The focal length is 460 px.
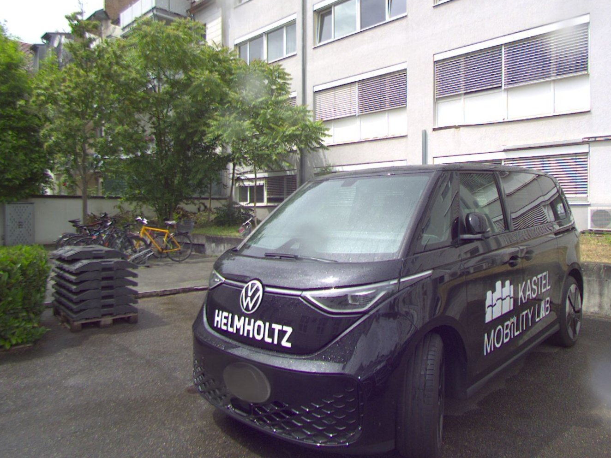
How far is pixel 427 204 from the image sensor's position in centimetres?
331

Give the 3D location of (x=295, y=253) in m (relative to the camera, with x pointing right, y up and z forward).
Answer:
(-0.07, -0.17, 3.22)

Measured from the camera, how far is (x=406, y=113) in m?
14.8

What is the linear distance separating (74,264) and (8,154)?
41.0 ft

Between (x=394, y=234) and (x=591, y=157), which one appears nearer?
(x=394, y=234)

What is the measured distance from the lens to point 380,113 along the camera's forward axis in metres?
15.5

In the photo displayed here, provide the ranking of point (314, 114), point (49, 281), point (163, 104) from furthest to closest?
point (314, 114) → point (163, 104) → point (49, 281)

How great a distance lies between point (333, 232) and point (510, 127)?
9.56m

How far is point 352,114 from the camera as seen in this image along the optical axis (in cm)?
1630

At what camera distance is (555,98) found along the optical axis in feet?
37.8

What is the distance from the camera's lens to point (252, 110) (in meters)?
14.6

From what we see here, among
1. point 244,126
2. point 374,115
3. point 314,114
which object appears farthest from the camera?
point 314,114

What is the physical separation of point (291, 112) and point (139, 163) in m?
5.14

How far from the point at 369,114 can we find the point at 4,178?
12480 millimetres

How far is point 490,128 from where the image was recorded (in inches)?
498

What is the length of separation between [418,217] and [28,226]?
16608 millimetres

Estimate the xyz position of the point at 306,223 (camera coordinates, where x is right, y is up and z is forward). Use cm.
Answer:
(1, 6, 429)

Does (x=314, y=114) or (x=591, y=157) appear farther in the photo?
(x=314, y=114)

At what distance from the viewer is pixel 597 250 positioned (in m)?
7.44

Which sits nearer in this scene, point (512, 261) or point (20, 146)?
point (512, 261)

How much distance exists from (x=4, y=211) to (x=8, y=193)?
0.59 meters

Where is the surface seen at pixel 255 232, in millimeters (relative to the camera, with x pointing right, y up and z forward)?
(-425, -28, 3907)

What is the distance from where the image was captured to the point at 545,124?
11.6 meters
